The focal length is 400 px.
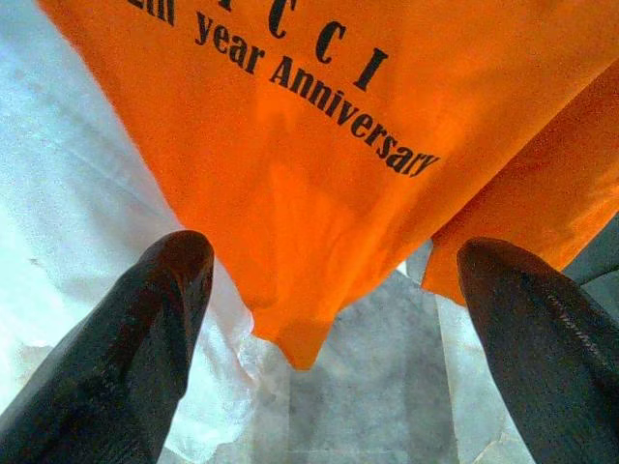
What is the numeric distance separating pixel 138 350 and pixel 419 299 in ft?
2.703

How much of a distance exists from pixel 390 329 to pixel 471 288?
0.729m

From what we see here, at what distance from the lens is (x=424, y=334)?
0.802m

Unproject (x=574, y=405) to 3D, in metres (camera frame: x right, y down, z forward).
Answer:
(0.042, 0.028, 0.063)

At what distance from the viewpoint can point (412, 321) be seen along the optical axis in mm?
810

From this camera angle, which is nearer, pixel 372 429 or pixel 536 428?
pixel 536 428

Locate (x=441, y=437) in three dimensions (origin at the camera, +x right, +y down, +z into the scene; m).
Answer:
(0.235, 0.374, 0.716)

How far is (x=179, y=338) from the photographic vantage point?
7.8 cm

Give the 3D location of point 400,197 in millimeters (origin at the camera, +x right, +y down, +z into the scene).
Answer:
(58, -23, 260)

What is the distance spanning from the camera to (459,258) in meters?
0.104

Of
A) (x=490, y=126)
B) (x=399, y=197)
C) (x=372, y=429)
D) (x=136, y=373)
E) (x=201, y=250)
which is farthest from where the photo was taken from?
(x=372, y=429)

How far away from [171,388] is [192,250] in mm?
30

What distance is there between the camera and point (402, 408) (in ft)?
2.383

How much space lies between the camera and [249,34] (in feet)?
0.728

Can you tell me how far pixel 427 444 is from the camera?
706 millimetres

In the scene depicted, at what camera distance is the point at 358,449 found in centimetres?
67.9

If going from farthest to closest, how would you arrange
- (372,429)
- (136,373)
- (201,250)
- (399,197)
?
(372,429) → (399,197) → (201,250) → (136,373)

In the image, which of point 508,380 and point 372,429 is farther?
point 372,429

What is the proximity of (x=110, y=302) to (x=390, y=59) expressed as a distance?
0.180m

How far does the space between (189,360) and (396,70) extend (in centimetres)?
17.5

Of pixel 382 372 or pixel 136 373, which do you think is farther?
pixel 382 372

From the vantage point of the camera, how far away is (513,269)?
3.12 inches
